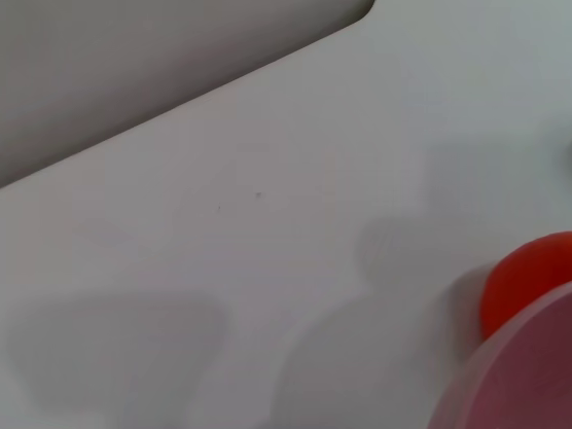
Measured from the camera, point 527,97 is 426 mm away.
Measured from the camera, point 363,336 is 319 mm away.
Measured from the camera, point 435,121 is 404 mm away.
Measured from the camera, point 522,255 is 312 mm away.
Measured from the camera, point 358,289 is 333 mm away.
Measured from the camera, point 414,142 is 393 mm away.
